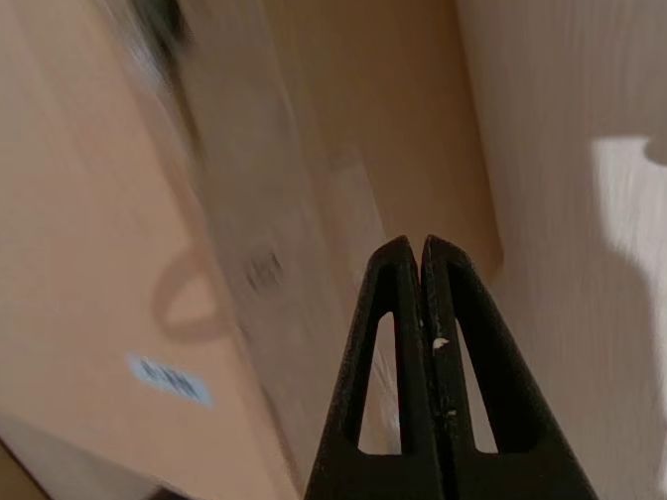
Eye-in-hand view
Guess how far the spot at pixel (29, 477) is from the lens. Measure in mm. Tell me briefly. Answer: Somewhere near 1063 millimetres.
how far away is the spot at pixel (502, 187) from the camera in this shot
Measure in mm. Answer in a sentence. Answer: That's 279 millimetres.
The spot at pixel (528, 310) vs the spot at pixel (552, 10), which is nearer the lens? Tell me briefly. Answer: Looks like the spot at pixel (552, 10).
Please compare the spot at pixel (508, 295) and the spot at pixel (526, 106) and say which is nearer to the camera. Tell me briefly. Answer: the spot at pixel (526, 106)
Distance of the spot at pixel (663, 174) from the lens (mm)? Answer in a sentence. Answer: It's roughly 234 millimetres from the lens.
From the spot at pixel (663, 174), how far is the spot at pixel (29, 477) (mm)? Tell me briefly. Answer: About 1117 millimetres.
How far does the spot at pixel (508, 295) sit from the spot at pixel (526, 106) (mm)? Answer in a sentence. Answer: My estimate is 98 millimetres.
